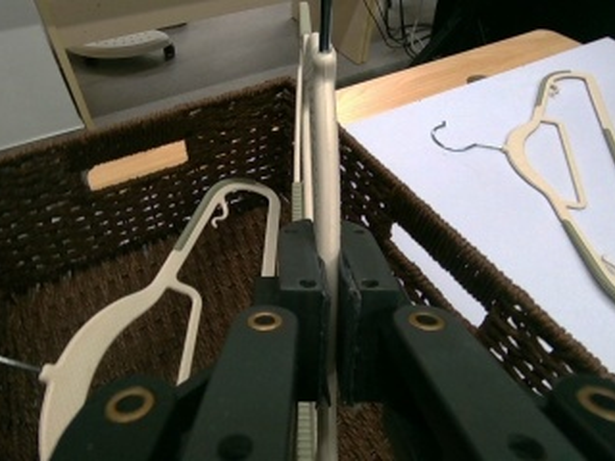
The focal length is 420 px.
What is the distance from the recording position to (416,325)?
0.072m

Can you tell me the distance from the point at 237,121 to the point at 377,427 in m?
0.244

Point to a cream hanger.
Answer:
(321, 123)

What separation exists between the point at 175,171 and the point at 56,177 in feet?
0.284

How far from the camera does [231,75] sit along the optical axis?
1739 millimetres

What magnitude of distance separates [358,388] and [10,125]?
1497 millimetres

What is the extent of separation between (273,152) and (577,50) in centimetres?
56.5

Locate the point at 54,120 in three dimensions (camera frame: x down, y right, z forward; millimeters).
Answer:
(-355, -811, 1279)

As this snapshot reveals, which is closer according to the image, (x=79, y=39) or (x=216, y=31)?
(x=79, y=39)

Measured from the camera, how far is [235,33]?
2.000 metres

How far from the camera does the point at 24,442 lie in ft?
0.803

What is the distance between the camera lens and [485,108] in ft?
1.761

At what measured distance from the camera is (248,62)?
1819mm

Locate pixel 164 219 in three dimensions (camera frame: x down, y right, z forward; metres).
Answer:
(-0.009, -0.123, 0.351)

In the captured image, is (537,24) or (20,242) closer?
(20,242)

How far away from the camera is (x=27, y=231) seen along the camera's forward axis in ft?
0.945

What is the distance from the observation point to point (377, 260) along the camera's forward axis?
9.1 cm

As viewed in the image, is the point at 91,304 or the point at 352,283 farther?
the point at 91,304
